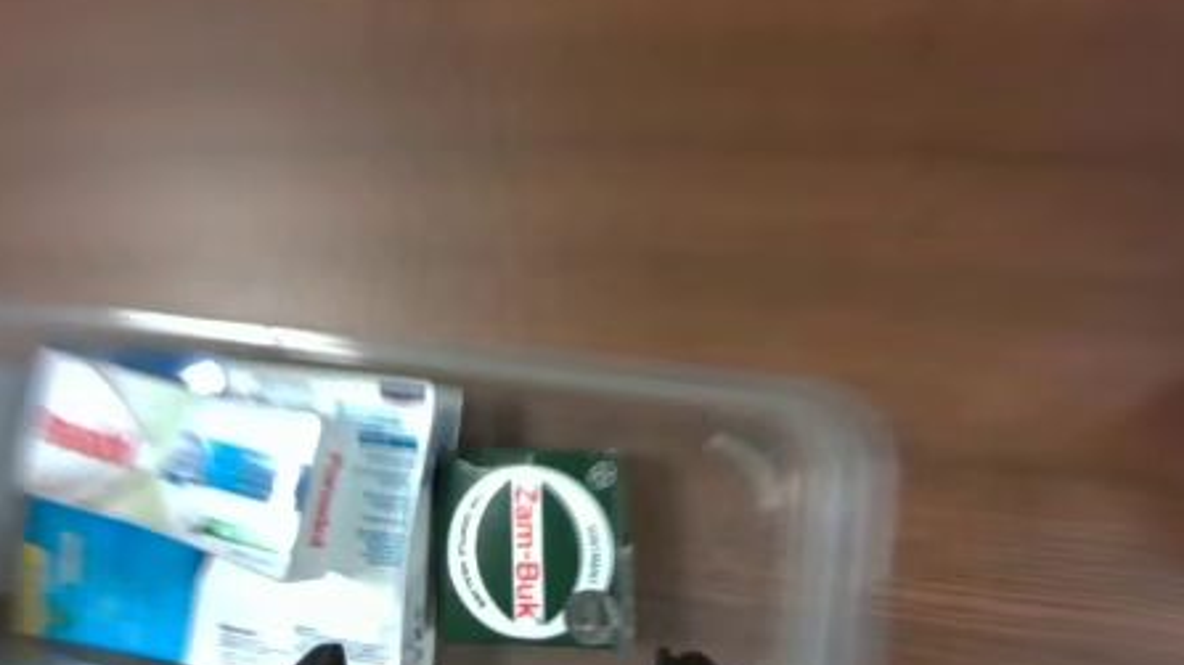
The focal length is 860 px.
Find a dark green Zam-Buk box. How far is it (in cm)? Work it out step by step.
Location: (536, 560)
Edge pixels: (532, 451), (532, 642)
Size in the image = 642 − 451 = 191 px
True size ≈ 6.2 cm
Distance = focal length × true size ÷ size in the image = 860 × 6.2 ÷ 191 = 27.9 cm
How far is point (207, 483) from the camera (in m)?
0.266
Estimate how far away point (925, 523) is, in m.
0.285
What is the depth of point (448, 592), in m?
0.290
